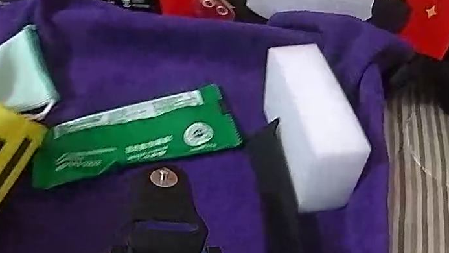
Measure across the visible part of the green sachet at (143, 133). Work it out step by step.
True span ≈ 12.2 cm
Endpoints: (36, 157), (229, 114)
Span in pixels = sqrt((229 - 36)^2 + (157 - 114)^2) = 198 px
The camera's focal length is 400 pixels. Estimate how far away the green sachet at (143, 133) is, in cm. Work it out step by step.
Depth = focal length * true span / span in pixels = 400 * 12.2 / 198 = 24.6 cm
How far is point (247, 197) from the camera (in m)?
0.217
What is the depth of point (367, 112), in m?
0.204
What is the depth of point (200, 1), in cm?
27.8
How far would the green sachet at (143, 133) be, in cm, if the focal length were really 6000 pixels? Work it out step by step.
Depth = focal length * true span / span in pixels = 6000 * 12.2 / 198 = 369.7 cm
